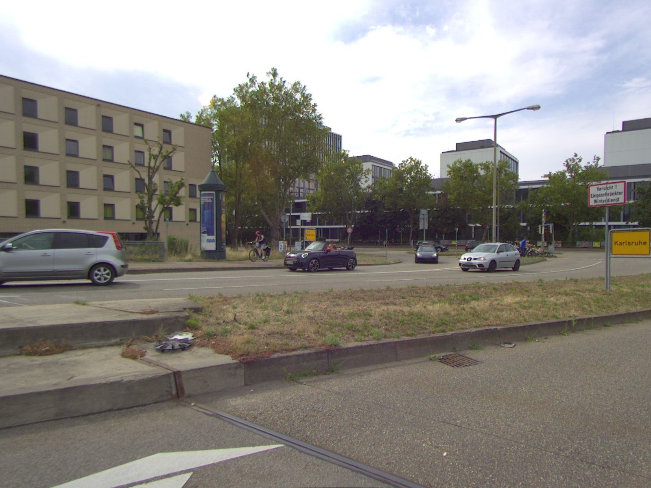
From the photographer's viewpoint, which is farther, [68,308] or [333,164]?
[333,164]

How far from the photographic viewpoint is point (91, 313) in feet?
17.1

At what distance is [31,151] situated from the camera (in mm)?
35647

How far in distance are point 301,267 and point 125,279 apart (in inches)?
313

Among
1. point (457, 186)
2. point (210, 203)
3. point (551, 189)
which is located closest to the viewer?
point (210, 203)

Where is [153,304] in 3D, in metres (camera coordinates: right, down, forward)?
(-2.43, 0.83, 5.76)

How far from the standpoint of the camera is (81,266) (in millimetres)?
11168

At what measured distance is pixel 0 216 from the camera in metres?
34.1

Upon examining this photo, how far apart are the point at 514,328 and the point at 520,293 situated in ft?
9.17

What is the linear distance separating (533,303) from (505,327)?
1882 millimetres

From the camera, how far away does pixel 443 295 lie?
315 inches

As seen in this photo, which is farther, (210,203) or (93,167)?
(93,167)

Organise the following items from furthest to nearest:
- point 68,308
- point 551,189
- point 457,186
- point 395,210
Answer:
point 395,210 → point 457,186 → point 551,189 → point 68,308

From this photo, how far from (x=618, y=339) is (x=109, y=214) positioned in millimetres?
43480

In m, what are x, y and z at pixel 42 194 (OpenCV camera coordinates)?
(-24.82, -4.15, 36.31)

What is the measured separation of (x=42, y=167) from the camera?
36.3 m

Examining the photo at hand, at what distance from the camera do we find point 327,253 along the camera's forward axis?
1892 cm

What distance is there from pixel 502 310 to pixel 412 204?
64933mm

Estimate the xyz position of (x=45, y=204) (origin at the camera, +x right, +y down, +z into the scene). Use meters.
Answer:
(-24.71, -3.35, 36.54)

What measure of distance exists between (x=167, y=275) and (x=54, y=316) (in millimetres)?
9204

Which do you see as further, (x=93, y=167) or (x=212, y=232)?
(x=93, y=167)

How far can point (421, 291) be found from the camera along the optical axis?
8.23 metres

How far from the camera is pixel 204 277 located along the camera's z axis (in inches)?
508
